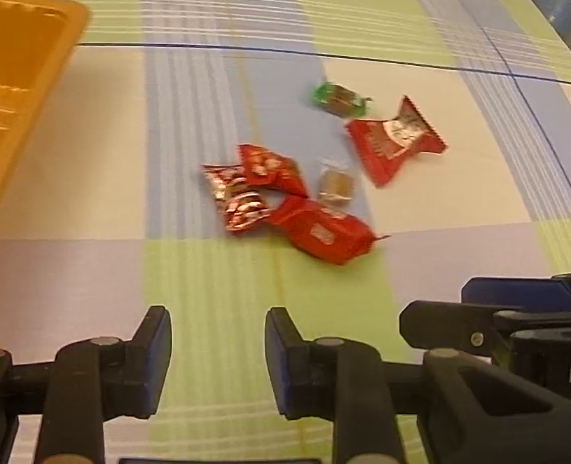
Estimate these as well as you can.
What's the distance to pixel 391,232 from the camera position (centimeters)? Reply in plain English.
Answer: It's about 34 cm away.
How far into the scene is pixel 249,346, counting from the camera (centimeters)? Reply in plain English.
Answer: The depth is 28 cm.
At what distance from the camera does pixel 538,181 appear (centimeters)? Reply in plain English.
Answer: Roughly 42 cm.
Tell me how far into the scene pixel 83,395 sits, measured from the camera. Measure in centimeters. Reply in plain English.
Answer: I'd say 8 cm.
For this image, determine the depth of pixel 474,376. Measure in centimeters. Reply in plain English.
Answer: Its depth is about 9 cm.
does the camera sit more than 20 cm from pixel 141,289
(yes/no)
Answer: Yes.
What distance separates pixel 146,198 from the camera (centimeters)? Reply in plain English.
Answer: 31 cm or so.
